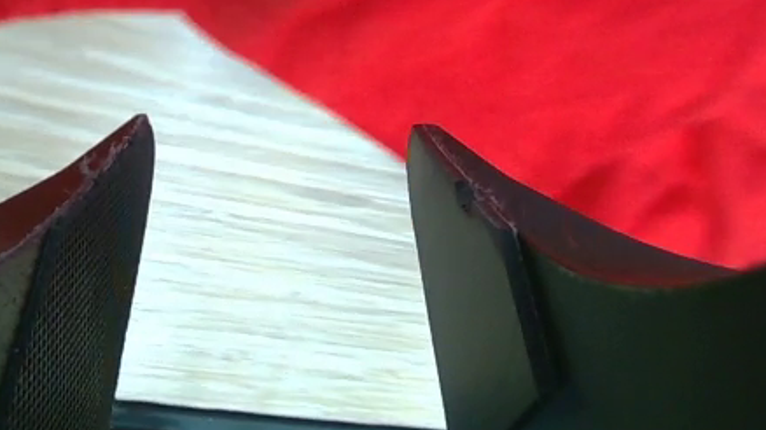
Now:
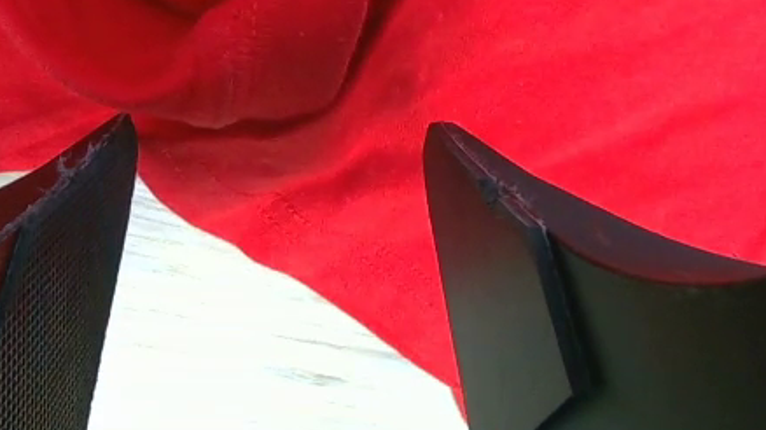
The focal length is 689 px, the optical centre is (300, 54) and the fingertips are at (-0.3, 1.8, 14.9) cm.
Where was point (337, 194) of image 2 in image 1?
[348, 20]
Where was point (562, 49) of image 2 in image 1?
out of view
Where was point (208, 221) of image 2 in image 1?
[239, 42]
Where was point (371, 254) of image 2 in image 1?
[387, 79]
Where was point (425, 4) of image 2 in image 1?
out of view
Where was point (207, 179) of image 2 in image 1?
[233, 0]
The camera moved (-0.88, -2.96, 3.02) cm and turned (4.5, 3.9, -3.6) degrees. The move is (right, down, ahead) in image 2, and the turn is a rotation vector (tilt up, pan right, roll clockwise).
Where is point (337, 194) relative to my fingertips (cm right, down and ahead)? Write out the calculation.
In image 1: (348, 20)
Lens distortion: small
Corrected for the turn = (348, 20) rotated by (-4.5, -3.9, 3.6) degrees = (301, 76)
Shift in y = 76 - 194 = -118 px
Pixels from centre = 76 - 54 = 22 px
Depth = (focal length * move down - pixels from centre * move ahead) / shift = (689 * (-2.96) - 22 * 3.02) / (-118) = (-2039.44 - 66.44) / (-118) = -2105.88 / (-118) = 17.8 cm
Right of the camera = (x - centre x) * depth / focal length = (337 - 300) * 17.8 / 689 = 1.0 cm
Down from the camera = (y - centre y) * depth / focal length = (194 - 54) * 17.8 / 689 = 3.6 cm
From the fingertips = (right, down, depth) - fingertips = (1.0, 3.6, 17.8) - (-0.3, 1.8, 14.9) = (1.3, 1.8, 2.9) cm
Would the fingertips close on that exact spot? no
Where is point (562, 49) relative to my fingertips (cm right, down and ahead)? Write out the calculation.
In image 1: out of view, so can't triangulate
Depth ≈ 16.4 cm
Right of the camera = (x - centre x) * depth / focal length = (562 - 300) * 16.4 / 689 = 6.2 cm
Down from the camera = (y - centre y) * depth / focal length = (49 - 54) * 16.4 / 689 = -0.1 cm
From the fingertips = (right, down, depth) - fingertips = (6.2, -0.1, 16.4) - (-0.3, 1.8, 14.9) = (6.5, -1.9, 1.5) cm
Would the fingertips close on that exact spot? no
